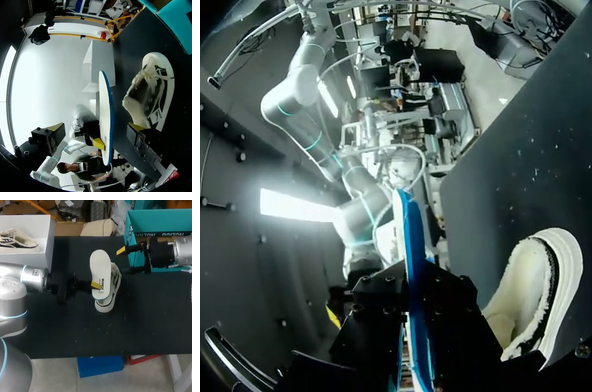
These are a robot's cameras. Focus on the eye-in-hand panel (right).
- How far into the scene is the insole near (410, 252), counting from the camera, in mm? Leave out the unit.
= 90
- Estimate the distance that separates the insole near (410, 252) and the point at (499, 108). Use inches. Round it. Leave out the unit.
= 61
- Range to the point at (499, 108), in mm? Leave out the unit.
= 1127
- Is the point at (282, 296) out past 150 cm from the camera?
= yep
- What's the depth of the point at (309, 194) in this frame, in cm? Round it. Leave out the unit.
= 323
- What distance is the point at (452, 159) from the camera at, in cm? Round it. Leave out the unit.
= 262
